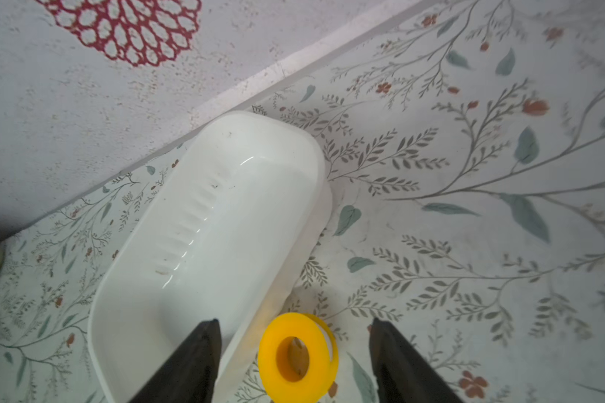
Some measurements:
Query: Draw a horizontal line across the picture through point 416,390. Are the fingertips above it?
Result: Yes.
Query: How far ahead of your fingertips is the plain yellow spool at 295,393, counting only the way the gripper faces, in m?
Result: 0.037 m in the pointing direction.
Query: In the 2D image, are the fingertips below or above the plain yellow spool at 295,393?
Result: The fingertips appear above the plain yellow spool at 295,393 in the 2D image.
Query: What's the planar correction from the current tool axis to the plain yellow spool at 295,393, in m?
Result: You'd move 0.001 m to the right and 0.109 m down.
